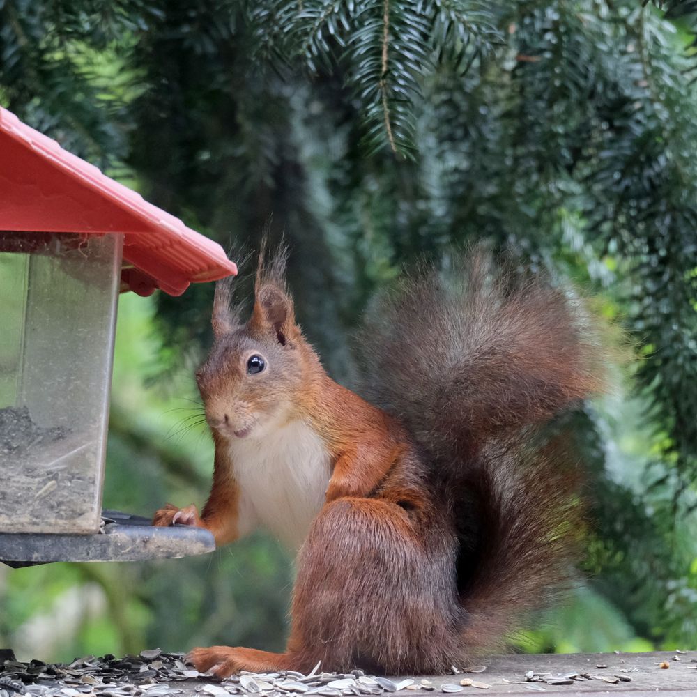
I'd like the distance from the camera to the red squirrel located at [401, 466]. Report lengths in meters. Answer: 0.649 m, roughly.
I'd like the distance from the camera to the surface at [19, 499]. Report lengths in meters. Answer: 0.545 m, roughly.
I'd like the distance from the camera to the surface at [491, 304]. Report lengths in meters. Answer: 0.668 m, roughly.
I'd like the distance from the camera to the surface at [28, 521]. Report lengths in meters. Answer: 0.544 m, roughly.
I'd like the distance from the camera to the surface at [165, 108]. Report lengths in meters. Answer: 0.708 m, roughly.
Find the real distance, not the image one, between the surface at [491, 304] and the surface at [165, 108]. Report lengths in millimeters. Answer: ~178 mm
